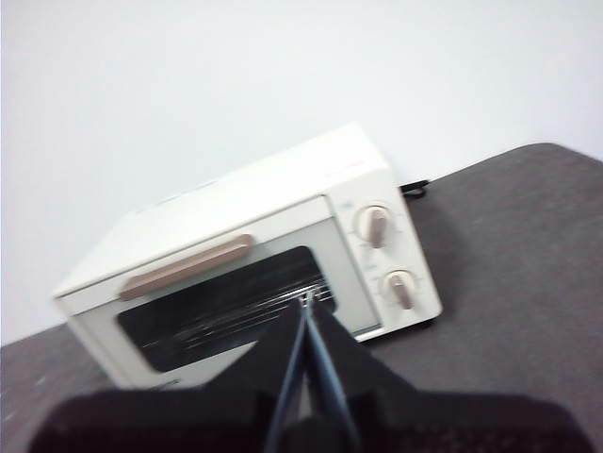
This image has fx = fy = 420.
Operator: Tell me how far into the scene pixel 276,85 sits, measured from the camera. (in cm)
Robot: 73.2 centimetres
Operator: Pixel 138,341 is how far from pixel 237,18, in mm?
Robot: 514 millimetres
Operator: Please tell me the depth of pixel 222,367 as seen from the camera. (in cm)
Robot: 47.0 centimetres
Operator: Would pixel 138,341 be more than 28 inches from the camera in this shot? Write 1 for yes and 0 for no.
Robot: 0
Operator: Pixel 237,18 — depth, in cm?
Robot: 68.4 centimetres
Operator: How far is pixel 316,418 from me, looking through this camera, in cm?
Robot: 10.7 centimetres
